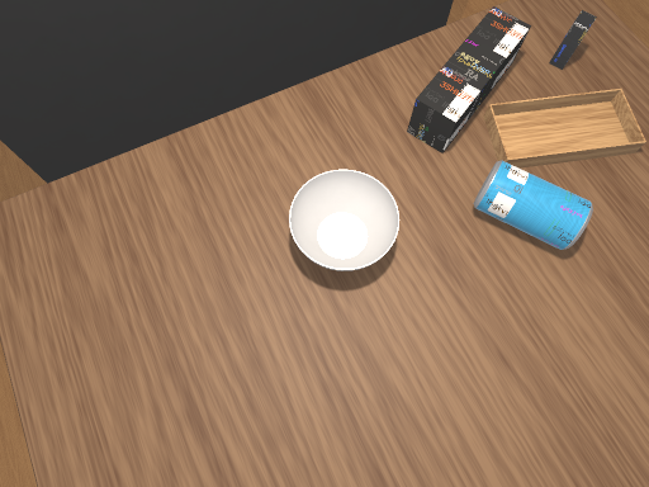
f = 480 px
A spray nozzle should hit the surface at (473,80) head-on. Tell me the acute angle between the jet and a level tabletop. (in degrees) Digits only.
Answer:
90
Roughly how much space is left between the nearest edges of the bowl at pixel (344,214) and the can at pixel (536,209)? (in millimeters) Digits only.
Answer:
106
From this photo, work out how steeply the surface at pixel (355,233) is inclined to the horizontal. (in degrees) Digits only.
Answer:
0
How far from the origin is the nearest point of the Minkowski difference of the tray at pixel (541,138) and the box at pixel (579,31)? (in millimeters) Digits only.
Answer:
63
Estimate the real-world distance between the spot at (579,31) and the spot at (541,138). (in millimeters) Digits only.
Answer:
150
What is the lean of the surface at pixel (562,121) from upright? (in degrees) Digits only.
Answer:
90
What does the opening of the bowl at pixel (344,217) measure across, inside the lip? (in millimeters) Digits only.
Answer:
125
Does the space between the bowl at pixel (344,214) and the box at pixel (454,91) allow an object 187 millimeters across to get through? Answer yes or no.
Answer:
No
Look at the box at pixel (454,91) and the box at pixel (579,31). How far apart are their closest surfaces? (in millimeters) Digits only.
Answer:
54
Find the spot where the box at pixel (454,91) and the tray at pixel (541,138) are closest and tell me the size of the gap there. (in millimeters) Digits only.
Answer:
13
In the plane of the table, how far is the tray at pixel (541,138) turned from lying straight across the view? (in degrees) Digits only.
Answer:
8
